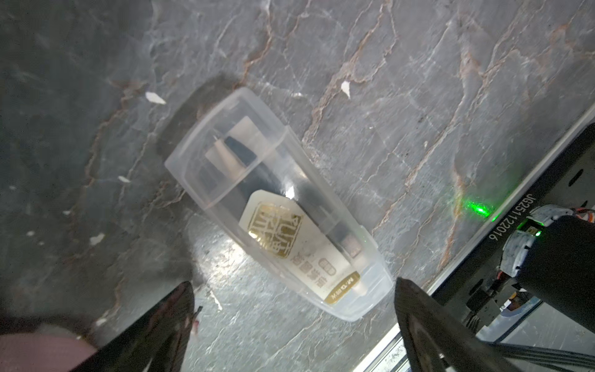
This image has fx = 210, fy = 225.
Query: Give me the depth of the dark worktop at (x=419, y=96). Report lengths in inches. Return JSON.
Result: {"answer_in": 4.5}
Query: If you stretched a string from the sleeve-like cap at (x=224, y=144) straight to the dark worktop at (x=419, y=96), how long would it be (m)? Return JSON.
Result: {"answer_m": 0.104}
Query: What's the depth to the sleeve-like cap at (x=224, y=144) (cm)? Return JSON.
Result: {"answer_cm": 8.9}
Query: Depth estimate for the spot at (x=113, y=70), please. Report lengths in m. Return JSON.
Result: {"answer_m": 0.072}
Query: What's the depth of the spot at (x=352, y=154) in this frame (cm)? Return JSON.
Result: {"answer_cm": 11.0}
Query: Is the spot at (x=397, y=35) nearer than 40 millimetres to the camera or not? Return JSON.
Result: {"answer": false}
